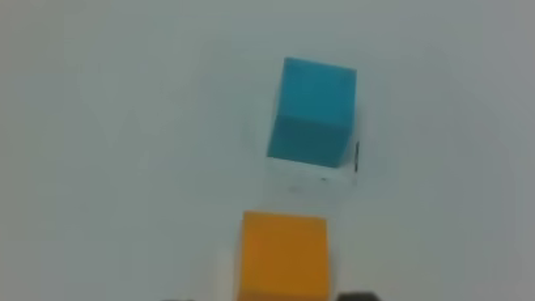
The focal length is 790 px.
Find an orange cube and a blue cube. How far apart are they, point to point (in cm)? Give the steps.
Orange cube: at (281, 270), depth ≈ 35.0 cm
Blue cube: at (315, 113), depth ≈ 41.1 cm
Offset in the image plane ≈ 7.4 cm
Depth offset = 41.1 - 35.0 = 6.1 cm
Distance = √(offset in the image plane² + depth offset²) = √(7.4² + 6.1²) = 9.6 cm
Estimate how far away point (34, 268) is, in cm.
38.1
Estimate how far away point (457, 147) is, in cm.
46.2
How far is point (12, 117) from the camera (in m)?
0.436
